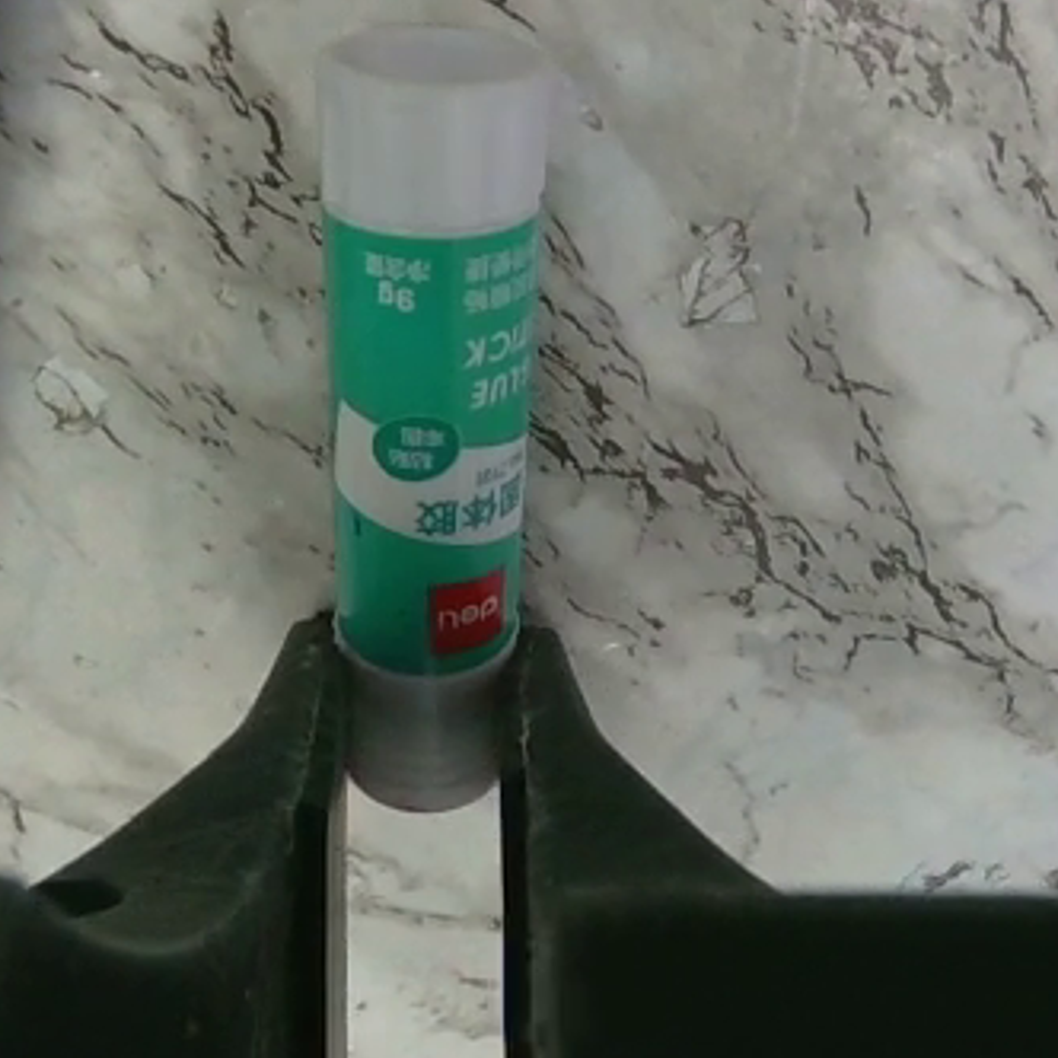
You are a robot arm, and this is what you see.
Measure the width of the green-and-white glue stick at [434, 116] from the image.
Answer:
1.8 centimetres
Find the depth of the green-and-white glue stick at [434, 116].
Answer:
9.7 centimetres
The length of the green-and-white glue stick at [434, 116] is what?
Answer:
8.0 centimetres
